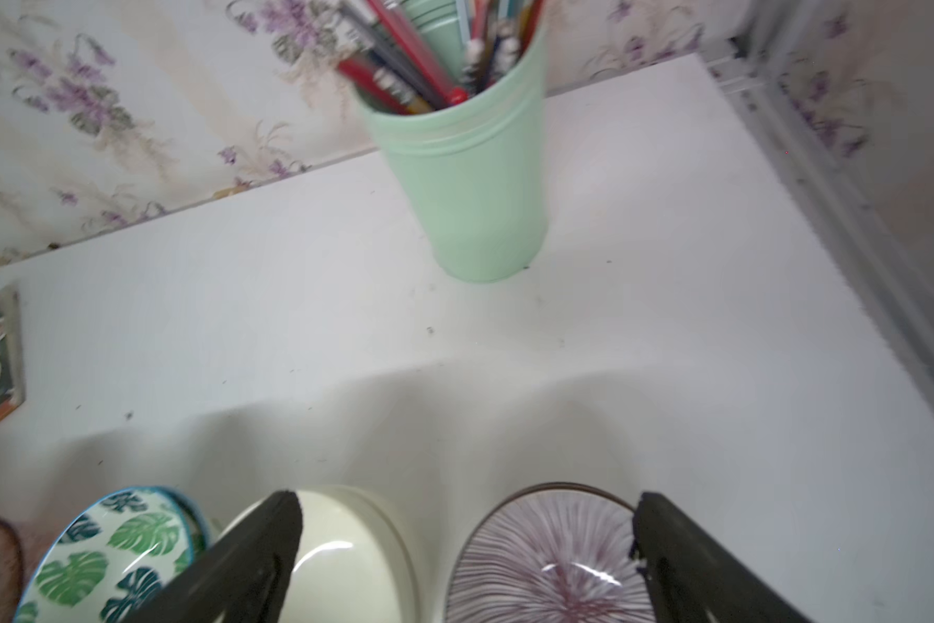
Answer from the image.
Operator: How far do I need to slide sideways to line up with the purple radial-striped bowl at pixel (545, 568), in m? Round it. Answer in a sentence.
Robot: I need to move sideways to line up with the purple radial-striped bowl at pixel (545, 568), and the move is 0.05 meters to the right.
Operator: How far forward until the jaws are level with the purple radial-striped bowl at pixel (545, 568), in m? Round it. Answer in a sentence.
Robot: Looking down the gripper's axis, the fingertips are behind the purple radial-striped bowl at pixel (545, 568) by 0.05 meters.
